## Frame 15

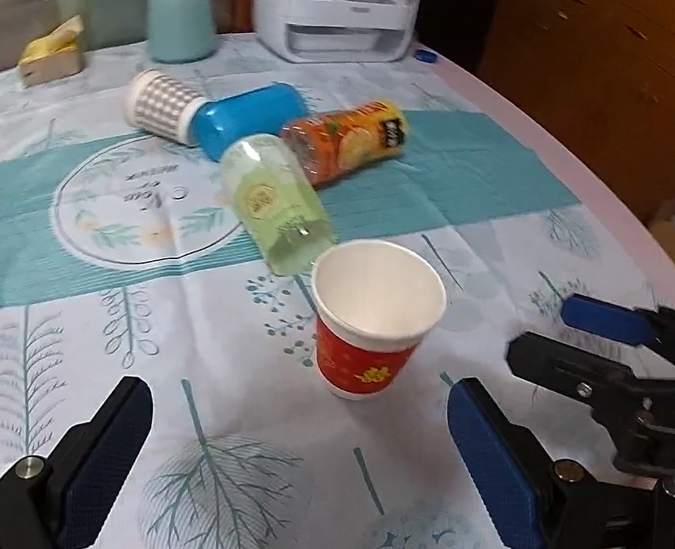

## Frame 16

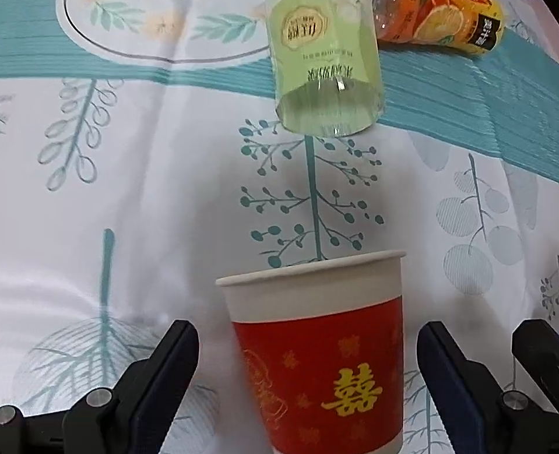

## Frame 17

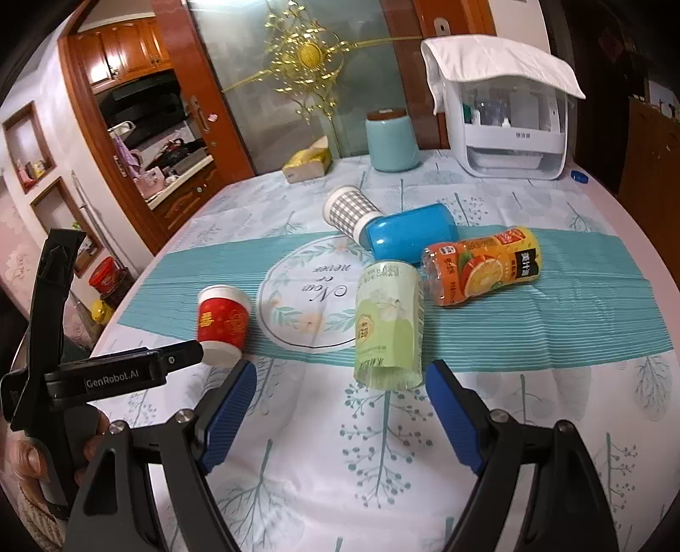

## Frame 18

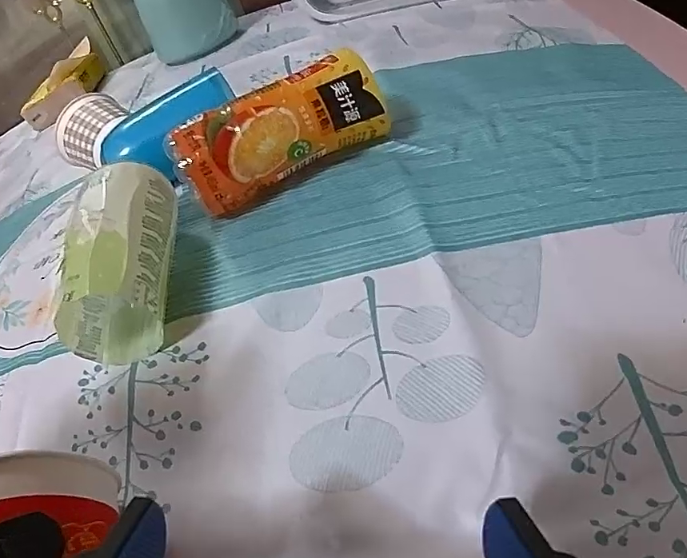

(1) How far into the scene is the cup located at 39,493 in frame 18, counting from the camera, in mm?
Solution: 127 mm
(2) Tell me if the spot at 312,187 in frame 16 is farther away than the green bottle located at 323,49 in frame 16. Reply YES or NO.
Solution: YES
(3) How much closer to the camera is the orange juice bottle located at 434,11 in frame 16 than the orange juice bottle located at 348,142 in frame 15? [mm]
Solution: 163 mm
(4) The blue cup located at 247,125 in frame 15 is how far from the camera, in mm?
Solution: 367 mm
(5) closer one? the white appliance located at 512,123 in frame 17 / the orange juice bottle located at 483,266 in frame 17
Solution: The orange juice bottle
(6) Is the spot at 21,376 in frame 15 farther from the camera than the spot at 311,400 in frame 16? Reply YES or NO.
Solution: YES
